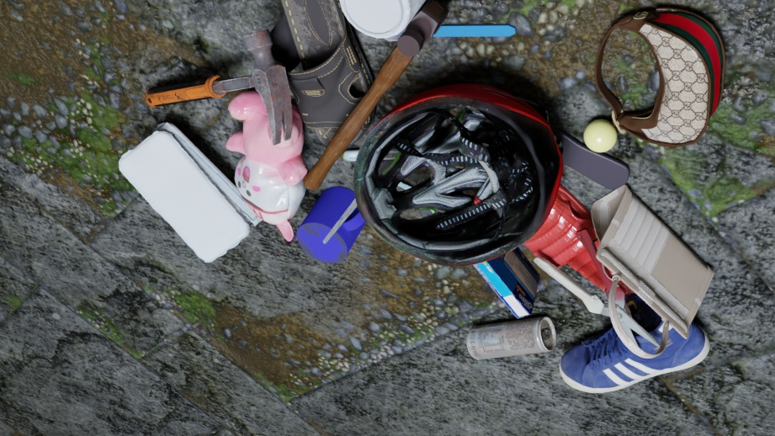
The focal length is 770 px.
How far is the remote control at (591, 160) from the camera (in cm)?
98.2
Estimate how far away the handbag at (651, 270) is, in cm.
95.6
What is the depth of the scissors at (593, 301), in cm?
101.1
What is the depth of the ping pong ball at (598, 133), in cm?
93.4
